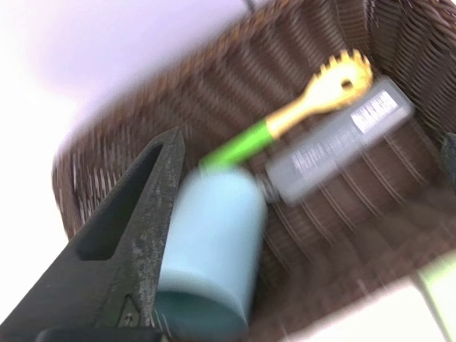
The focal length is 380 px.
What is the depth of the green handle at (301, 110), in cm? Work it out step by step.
True span ≈ 14.4 cm
Opposite edges: (236, 163), (367, 59)
Span in pixels = √((367 − 236)² + (163 − 59)²) = 167 px
Depth = focal length × true span / span in pixels = 380 × 14.4 / 167 = 32.8 cm
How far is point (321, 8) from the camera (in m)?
0.28
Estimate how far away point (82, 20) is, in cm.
23.0
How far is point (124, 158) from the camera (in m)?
0.32
